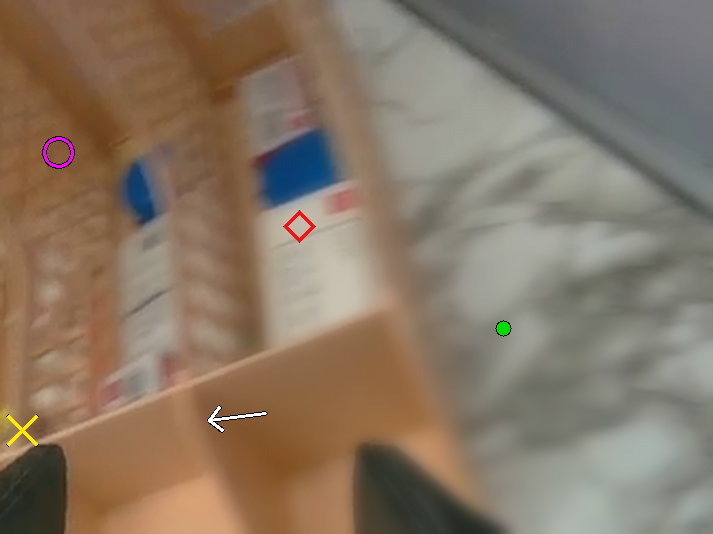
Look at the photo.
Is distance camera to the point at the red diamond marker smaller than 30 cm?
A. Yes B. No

B

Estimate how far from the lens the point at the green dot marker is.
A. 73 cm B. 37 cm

B

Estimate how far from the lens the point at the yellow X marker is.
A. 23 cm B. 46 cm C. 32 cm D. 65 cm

C

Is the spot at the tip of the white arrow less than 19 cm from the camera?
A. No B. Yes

A

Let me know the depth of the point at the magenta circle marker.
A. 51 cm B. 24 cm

A

